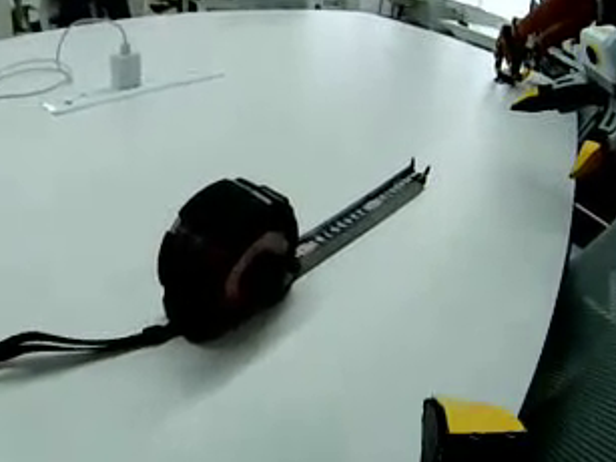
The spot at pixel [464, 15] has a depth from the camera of 4.559 meters.
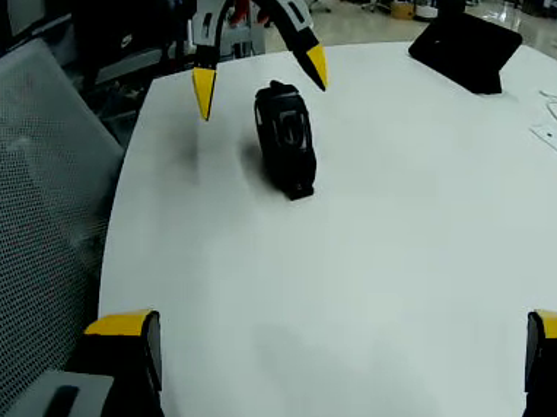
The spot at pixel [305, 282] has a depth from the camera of 0.233 meters.
